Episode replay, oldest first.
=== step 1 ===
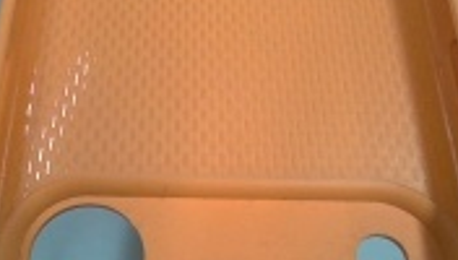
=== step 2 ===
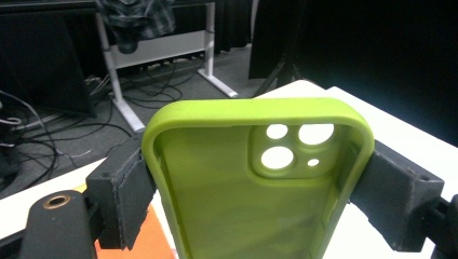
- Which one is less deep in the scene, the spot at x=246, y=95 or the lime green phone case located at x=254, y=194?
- The lime green phone case located at x=254, y=194.
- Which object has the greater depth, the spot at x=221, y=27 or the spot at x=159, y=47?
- The spot at x=221, y=27.
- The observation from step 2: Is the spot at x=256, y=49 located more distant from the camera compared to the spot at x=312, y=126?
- Yep.
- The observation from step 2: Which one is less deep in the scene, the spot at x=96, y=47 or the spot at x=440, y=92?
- The spot at x=440, y=92.
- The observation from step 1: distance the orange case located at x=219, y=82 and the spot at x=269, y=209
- 2.2 cm.
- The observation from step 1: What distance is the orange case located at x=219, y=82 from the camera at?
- 9.0 cm.
